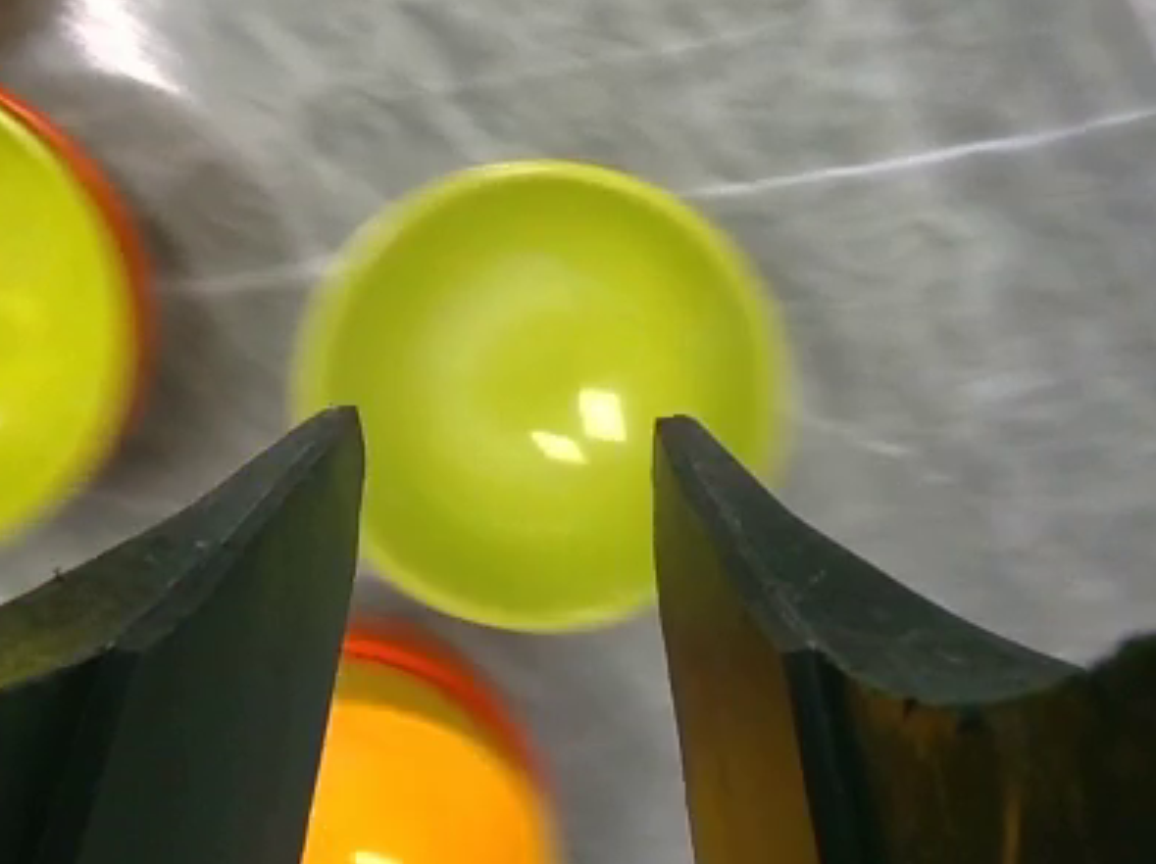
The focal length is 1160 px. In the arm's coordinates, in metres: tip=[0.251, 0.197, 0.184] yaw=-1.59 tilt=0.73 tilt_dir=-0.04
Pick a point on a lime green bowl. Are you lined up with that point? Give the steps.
Lime green bowl: pixel (530, 312)
Going straight down, the gripper lands at: (516, 278)
Offset right in the image ≈ 0.004 m
Offset up in the image ≈ -0.010 m
Image right, in the arm's axes = (cos(yaw), sin(yaw)) = (cos(-1.59), sin(-1.59)) = (-0.019, -1.000)
Image up, in the arm's axes = (-sin(yaw), cos(yaw)) = (1.000, -0.019)
Move = offset right · image right + offset up · image up = 0.004 · (-0.019, -1.000) + (-0.010) · (1.000, -0.019) = (-0.010, -0.004) m
New position = tip + move = (0.251, 0.197) + (-0.010, -0.004) = (0.241, 0.193) m
Length of the move = √((-0.010)² + (-0.004)²) = 0.011 m
Lined up (within 0.02 m)? 0.011 < 0.02, so yes
